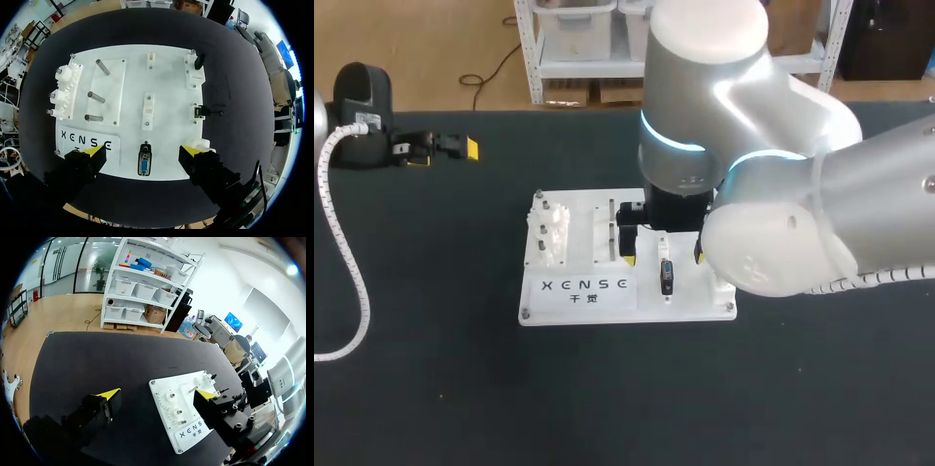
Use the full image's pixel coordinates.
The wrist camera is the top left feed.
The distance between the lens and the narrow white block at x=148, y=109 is 157 mm.
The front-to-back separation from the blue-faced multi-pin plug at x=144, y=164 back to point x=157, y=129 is 51 mm.
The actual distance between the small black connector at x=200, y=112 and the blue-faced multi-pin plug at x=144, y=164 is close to 99 mm.
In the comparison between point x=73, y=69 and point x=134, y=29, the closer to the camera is point x=73, y=69.
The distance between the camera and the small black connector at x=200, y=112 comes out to 130 mm.
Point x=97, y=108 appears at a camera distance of 152 mm.
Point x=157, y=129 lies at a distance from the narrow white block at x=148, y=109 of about 34 mm.
